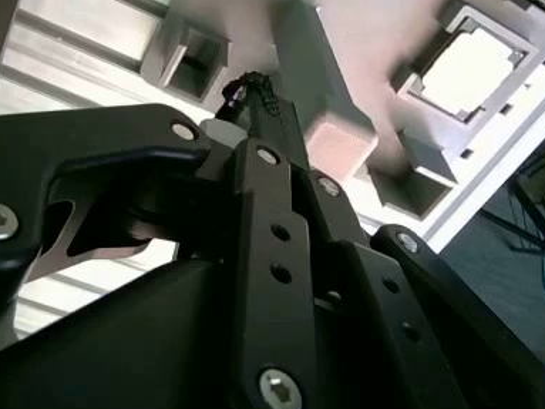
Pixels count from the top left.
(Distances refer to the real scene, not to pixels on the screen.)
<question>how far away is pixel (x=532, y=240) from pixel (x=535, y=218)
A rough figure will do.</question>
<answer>~8cm</answer>
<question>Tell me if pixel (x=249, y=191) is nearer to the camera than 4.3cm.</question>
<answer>no</answer>
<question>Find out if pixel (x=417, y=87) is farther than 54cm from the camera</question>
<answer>no</answer>
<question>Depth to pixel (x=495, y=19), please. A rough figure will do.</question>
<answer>~34cm</answer>
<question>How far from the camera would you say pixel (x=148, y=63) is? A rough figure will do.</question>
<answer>~34cm</answer>
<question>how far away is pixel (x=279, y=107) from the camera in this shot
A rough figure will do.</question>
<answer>~16cm</answer>
